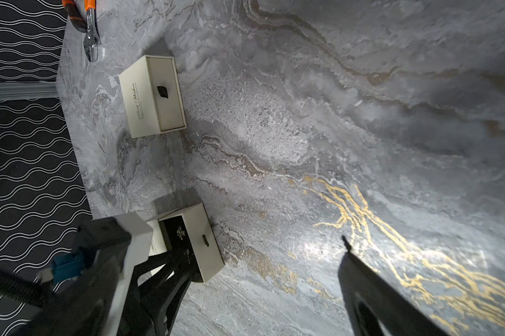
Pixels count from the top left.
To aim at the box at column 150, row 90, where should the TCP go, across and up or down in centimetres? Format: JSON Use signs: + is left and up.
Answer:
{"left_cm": 8.7, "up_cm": 2.5}
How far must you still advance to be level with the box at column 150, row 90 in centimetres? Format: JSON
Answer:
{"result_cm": 17.2}
